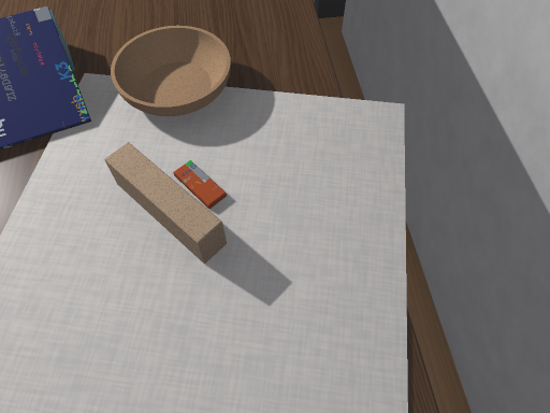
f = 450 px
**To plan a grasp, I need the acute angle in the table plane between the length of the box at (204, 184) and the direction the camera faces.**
43 deg.

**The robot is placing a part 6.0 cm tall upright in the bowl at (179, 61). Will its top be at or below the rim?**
No.

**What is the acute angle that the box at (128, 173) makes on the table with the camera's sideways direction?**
43 deg.

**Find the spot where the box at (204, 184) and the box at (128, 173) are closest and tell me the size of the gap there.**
1.3 cm.

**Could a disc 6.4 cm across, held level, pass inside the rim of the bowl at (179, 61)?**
Yes.

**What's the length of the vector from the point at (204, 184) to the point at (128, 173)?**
6.6 cm.

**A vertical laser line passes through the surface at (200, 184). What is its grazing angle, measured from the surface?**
90 deg.

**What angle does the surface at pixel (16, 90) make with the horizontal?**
26 deg.

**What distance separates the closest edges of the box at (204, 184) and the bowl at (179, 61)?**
4.8 cm.

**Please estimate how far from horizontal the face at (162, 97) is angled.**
0 deg.

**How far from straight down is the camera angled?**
32 deg.

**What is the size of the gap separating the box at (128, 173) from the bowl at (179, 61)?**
4.9 cm.

